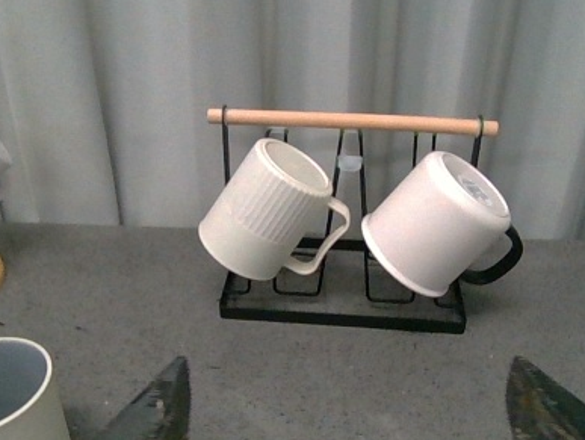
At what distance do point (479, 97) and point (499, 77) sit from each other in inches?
1.26

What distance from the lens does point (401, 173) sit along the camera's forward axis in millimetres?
590

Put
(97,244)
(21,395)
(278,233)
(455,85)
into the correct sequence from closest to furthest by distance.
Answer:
(21,395)
(278,233)
(455,85)
(97,244)

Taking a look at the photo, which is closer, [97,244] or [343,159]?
[343,159]

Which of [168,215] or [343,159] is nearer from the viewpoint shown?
[343,159]

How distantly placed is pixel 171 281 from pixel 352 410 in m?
0.242

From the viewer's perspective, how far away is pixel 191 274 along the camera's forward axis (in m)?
0.622

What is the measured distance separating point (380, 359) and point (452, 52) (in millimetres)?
311

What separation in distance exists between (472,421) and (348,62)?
351mm

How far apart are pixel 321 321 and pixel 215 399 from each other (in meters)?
0.129

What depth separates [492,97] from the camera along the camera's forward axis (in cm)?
65.0

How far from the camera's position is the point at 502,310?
571 mm

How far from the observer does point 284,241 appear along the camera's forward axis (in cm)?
49.8

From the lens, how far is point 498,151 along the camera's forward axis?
0.684 metres

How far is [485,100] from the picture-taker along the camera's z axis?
645mm

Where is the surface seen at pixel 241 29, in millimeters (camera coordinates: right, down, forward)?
(-51, -187, 596)

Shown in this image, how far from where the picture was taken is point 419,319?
0.538 m

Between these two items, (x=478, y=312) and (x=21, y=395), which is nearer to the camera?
(x=21, y=395)

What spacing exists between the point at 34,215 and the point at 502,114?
0.552 metres

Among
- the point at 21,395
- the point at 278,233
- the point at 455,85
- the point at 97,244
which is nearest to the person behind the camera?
the point at 21,395

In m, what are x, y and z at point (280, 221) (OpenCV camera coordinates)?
(-0.010, 0.001, 0.483)

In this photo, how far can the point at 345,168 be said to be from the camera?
0.490 metres

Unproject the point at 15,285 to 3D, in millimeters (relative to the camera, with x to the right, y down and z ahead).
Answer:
(-281, 66, 605)
